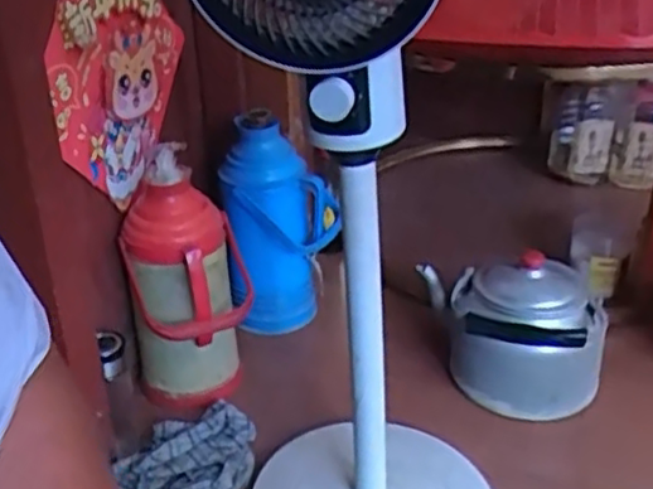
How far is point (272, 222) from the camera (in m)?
1.268
